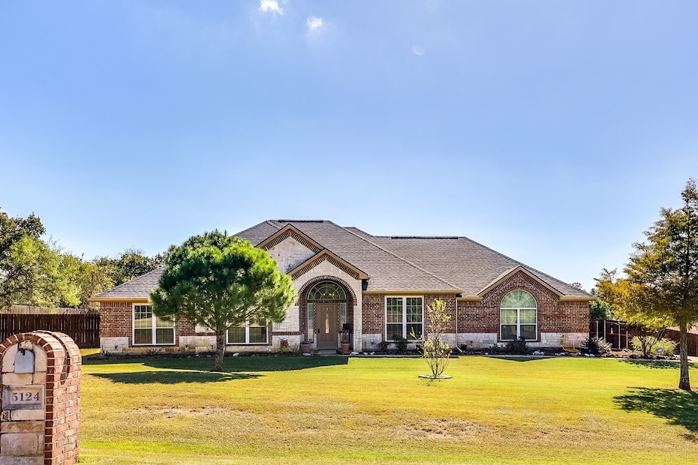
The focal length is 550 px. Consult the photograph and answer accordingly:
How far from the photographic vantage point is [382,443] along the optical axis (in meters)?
10.9

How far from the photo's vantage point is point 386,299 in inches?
1104

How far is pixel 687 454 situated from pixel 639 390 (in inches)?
252

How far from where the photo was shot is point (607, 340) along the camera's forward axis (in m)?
33.0

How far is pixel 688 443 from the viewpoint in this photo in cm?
1203

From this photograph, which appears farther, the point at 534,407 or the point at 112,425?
the point at 534,407

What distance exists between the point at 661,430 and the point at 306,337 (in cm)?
1736

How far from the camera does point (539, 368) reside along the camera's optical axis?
22958mm

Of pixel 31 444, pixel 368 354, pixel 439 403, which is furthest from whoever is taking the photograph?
pixel 368 354

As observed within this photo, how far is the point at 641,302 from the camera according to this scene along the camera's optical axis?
1856cm

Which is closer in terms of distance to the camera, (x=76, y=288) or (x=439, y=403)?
(x=439, y=403)

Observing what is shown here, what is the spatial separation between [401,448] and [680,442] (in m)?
6.39

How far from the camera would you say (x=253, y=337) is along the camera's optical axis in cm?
2698

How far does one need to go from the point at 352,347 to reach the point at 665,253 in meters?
14.5

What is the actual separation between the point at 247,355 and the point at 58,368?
1863 cm

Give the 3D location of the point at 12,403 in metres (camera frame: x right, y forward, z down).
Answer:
(-4.68, 7.64, 2.38)

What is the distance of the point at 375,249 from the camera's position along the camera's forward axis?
3275 centimetres

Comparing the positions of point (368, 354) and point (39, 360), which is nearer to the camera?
point (39, 360)

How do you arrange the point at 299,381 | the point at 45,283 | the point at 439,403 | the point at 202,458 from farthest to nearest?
the point at 45,283, the point at 299,381, the point at 439,403, the point at 202,458

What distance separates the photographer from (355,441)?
10989 millimetres

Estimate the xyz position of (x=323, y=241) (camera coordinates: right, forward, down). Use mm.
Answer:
(-1467, 32241, 514)

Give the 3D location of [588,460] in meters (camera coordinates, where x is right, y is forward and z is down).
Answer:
(4.58, 10.53, 4.35)

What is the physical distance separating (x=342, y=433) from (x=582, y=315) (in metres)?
22.1
